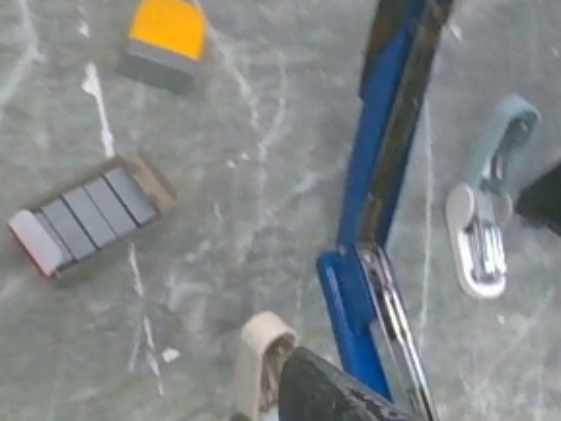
The distance from the camera to the point at (513, 256) comes out to 539 mm.
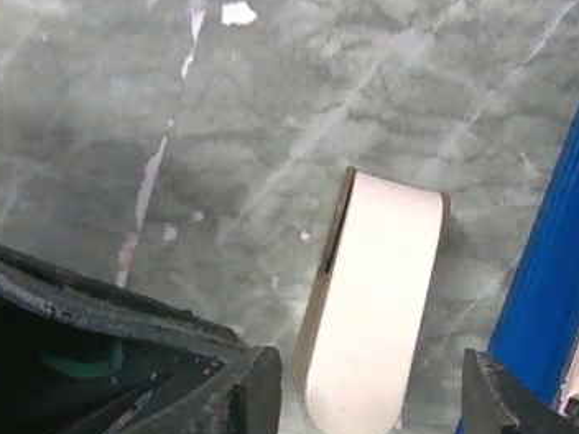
The distance from the camera to the point at (413, 7) comes out to 191 mm.
